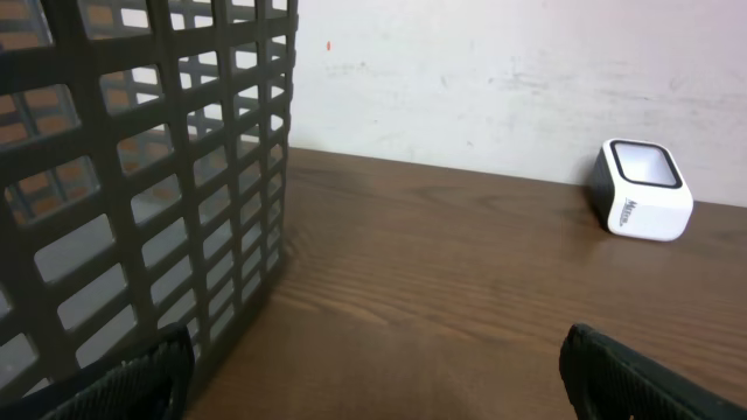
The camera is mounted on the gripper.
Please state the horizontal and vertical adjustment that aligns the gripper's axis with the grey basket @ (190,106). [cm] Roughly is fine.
Left 8 centimeters, then up 4 centimeters.
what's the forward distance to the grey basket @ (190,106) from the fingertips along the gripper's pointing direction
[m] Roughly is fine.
0.09 meters.
